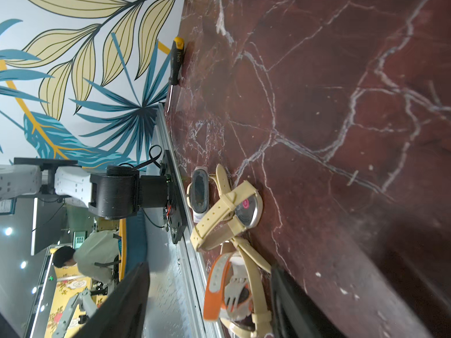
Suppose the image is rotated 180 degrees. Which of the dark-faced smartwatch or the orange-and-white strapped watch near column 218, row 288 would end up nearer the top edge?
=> the orange-and-white strapped watch
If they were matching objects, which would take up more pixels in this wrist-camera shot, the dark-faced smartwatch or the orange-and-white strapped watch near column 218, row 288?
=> the orange-and-white strapped watch
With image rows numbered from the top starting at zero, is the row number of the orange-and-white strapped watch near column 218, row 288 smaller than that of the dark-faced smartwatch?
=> no
